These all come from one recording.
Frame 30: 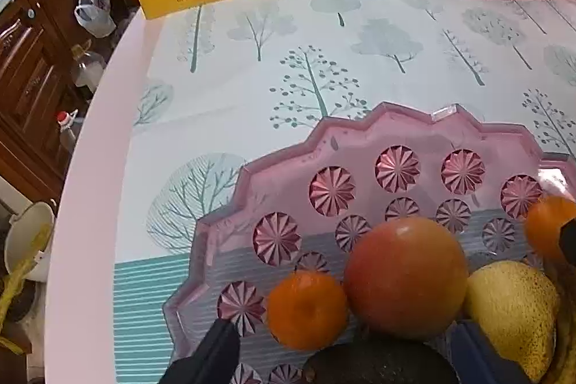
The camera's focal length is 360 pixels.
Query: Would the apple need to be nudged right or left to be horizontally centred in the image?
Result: left
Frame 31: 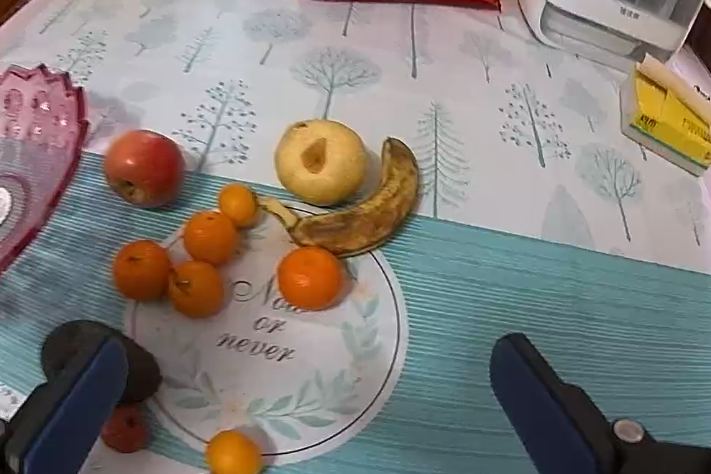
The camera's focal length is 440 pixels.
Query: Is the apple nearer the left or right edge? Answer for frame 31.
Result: left
